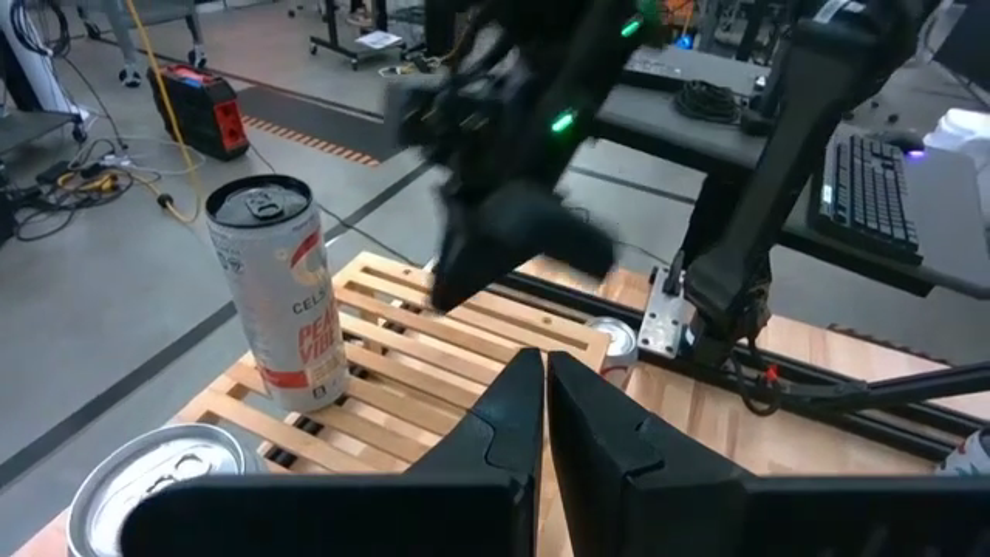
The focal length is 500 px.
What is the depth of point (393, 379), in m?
0.379
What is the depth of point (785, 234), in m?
0.804
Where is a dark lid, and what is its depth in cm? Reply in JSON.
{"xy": [263, 200], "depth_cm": 26.9}
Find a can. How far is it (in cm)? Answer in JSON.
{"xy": [266, 232], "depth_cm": 25.6}
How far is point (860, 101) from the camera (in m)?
0.406
